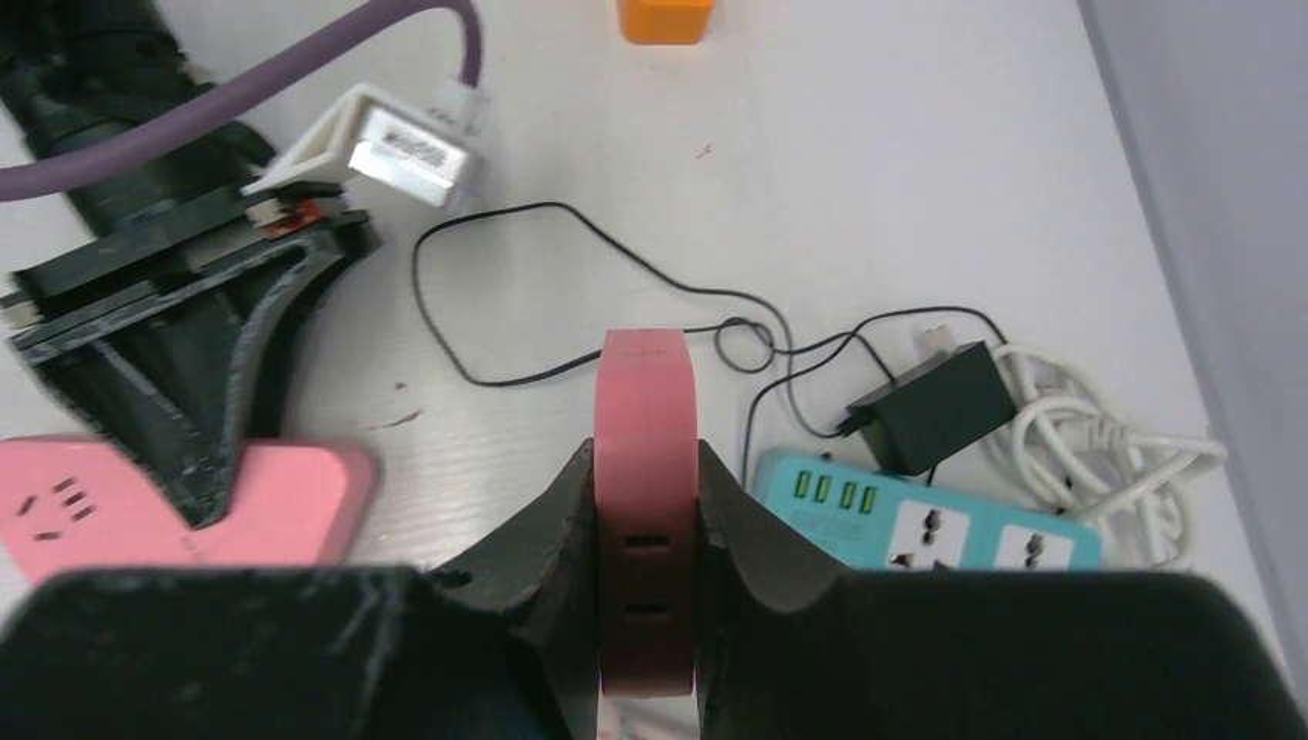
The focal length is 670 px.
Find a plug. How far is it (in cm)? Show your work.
Location: (941, 407)
Endpoints: (870, 447), (998, 375)
Apparent size = sqrt((998 - 870)^2 + (447 - 375)^2) = 147 px
Actual size ≈ 7.5 cm
Distance = focal length * actual size / apparent size = 670 * 7.5 / 147 = 34.2 cm
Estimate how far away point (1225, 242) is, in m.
0.401
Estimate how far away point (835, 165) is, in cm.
38.5
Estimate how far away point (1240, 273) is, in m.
0.395
